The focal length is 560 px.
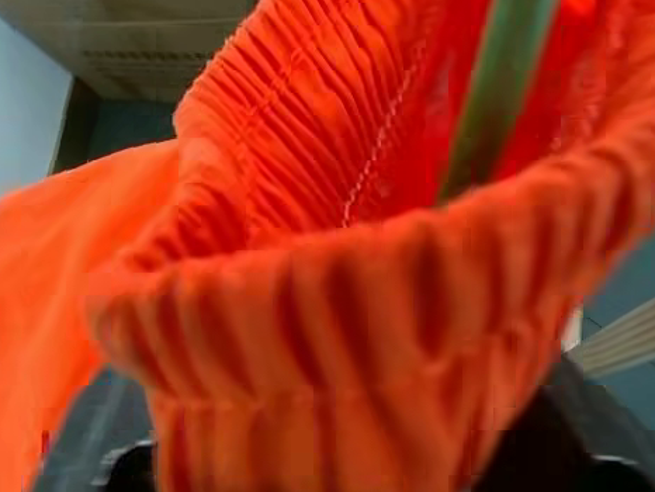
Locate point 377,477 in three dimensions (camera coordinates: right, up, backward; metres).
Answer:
(0.006, -0.028, -0.066)

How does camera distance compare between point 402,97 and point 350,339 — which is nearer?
point 350,339

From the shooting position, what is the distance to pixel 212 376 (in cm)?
6.4

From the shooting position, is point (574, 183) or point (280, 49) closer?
point (574, 183)

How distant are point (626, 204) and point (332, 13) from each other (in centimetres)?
6.4

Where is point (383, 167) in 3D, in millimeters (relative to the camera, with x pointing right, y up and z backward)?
(11, 15, -110)

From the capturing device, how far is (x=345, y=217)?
10.5 cm

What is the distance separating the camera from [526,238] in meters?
0.06

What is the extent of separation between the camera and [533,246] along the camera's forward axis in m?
0.06

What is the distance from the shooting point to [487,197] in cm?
6.4

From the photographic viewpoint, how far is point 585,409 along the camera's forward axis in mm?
74

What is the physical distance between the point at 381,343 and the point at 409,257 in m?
0.01

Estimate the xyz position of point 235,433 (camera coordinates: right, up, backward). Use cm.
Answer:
(-1.1, -2.3, -6.5)

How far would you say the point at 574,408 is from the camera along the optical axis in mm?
74

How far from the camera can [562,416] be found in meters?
0.07

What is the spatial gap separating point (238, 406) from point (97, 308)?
0.069 ft

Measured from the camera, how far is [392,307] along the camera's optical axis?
0.06 m

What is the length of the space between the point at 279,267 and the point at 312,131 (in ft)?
0.15

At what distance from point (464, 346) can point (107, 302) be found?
0.142 feet

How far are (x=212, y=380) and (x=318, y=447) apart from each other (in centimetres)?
1.5

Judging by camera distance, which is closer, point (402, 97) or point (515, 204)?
point (515, 204)
